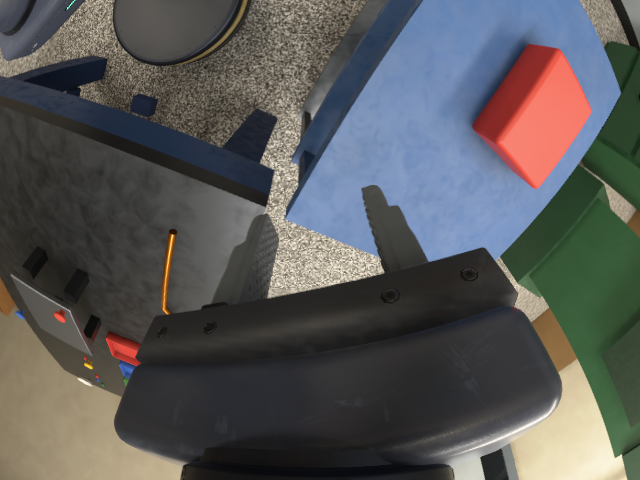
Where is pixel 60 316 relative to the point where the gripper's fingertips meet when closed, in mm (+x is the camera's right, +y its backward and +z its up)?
(-682, -276, -217)

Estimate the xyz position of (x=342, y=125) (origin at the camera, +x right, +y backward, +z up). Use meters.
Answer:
(0.032, -0.352, 0.164)

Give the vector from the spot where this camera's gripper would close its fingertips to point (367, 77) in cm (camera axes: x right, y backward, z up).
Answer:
(6.9, -16.6, 21.5)

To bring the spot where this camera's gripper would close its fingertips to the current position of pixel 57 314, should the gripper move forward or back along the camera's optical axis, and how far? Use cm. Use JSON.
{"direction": "forward", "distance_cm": 27.1}

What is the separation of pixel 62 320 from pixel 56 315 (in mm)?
22

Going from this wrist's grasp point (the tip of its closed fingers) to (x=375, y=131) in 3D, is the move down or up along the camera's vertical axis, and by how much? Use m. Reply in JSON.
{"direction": "up", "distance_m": 0.144}

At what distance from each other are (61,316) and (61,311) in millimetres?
21

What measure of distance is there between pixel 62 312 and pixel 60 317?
20mm

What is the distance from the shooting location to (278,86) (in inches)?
42.36

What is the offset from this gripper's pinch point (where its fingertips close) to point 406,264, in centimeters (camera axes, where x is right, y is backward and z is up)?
(3.0, 7.1, -2.3)

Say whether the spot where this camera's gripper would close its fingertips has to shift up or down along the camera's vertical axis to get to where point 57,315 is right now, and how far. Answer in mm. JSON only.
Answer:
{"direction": "down", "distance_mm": 214}

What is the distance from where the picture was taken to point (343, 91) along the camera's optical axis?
543 mm

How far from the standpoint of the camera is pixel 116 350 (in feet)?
3.039

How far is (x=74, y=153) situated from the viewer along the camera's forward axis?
373 mm

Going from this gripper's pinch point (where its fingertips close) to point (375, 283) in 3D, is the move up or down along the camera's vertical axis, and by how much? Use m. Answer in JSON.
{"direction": "down", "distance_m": 0.026}

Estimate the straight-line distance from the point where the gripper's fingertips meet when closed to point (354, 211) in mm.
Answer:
301

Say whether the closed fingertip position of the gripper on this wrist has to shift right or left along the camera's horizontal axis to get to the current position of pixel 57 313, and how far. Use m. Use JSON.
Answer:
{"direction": "left", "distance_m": 0.691}

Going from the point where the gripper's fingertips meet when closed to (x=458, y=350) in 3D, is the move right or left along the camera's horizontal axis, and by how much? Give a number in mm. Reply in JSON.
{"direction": "right", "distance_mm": 28}

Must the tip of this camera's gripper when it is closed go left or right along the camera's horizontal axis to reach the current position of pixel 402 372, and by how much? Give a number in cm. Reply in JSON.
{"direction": "right", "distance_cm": 1.7}

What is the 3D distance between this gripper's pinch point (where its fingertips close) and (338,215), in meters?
0.299
